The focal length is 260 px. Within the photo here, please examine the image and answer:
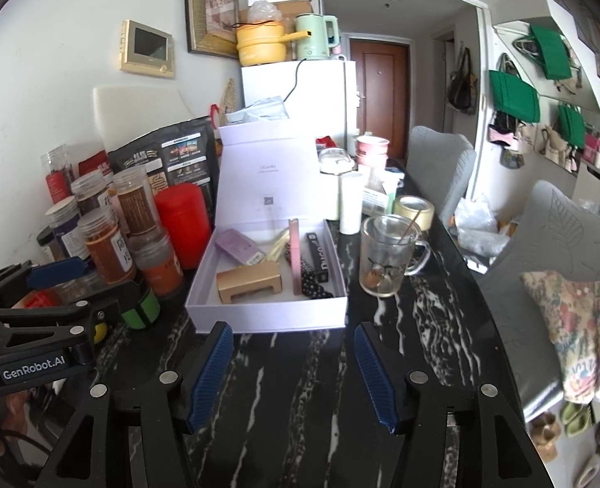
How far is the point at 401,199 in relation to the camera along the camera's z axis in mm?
597

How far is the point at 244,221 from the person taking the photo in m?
0.50

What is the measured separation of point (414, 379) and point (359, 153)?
2.064ft

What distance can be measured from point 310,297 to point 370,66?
399.1cm

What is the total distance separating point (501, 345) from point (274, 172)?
21.57 inches

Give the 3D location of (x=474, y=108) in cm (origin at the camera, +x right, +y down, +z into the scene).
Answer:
(143.9, -114.2, 152.0)

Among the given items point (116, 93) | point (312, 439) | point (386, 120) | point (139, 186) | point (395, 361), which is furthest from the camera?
point (386, 120)

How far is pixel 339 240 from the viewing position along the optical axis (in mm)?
538

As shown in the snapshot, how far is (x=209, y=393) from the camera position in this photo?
0.256 ft

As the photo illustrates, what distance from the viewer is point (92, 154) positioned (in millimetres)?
374

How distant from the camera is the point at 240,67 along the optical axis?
3.647ft

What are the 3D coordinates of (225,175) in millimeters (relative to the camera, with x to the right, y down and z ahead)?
(-166, -154, 541)

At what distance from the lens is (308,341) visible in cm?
33.3

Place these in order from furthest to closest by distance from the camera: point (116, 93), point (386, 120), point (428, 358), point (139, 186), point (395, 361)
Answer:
point (386, 120) → point (116, 93) → point (139, 186) → point (428, 358) → point (395, 361)

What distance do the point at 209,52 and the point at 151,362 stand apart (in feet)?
3.40

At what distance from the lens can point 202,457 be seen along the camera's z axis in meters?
0.19

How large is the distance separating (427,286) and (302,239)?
263 mm

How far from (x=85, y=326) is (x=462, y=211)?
7.106 ft

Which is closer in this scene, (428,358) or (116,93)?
(428,358)

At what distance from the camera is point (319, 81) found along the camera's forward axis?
95.3cm

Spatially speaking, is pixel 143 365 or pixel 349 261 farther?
pixel 349 261

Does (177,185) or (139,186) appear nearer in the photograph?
(139,186)

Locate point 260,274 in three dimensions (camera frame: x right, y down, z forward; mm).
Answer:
(-62, 47, 394)
